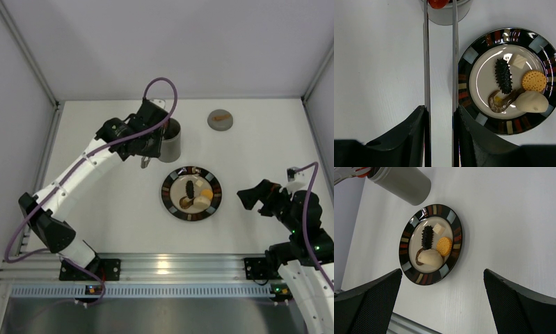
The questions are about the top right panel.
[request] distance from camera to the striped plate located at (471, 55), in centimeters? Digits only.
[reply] 36
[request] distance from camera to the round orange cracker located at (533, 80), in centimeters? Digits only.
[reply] 37
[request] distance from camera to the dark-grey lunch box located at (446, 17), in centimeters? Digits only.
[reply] 30
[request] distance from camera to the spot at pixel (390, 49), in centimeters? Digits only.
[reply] 38
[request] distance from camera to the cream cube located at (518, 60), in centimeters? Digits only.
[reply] 36
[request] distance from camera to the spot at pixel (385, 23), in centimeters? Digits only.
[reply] 37
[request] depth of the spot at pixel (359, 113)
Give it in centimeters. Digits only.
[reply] 40
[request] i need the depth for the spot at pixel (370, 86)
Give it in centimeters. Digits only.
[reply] 39
